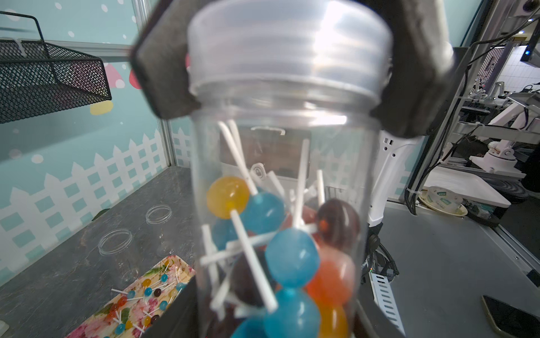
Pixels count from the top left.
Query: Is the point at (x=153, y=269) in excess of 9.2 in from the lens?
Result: Yes.
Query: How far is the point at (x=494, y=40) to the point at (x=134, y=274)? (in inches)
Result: 38.5 in.
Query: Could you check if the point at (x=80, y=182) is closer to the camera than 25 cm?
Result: No.
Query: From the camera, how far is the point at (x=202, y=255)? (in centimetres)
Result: 6.2 cm.
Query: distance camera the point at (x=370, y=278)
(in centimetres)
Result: 46.6 cm.
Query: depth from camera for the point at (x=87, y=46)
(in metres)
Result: 0.512 m.
